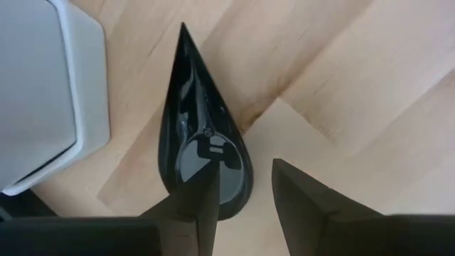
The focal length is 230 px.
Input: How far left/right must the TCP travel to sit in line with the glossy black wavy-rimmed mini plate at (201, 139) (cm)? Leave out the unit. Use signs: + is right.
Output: -2.1
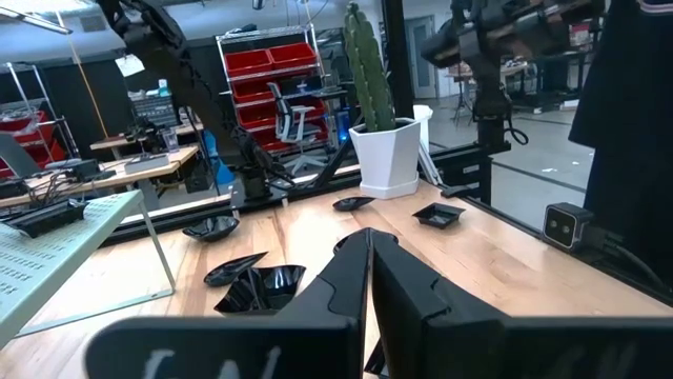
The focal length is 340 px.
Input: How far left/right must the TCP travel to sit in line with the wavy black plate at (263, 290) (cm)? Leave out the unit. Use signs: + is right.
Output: -9.8
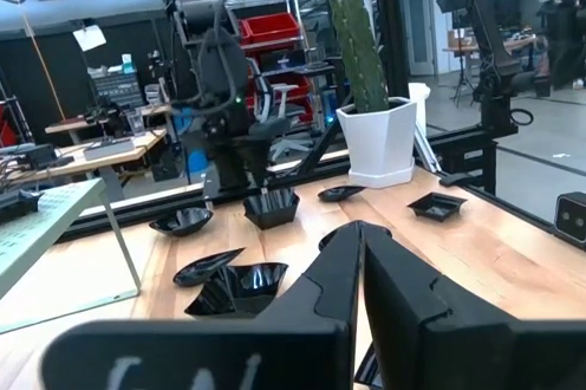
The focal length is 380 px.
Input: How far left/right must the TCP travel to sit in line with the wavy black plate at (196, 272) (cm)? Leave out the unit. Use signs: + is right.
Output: -17.7
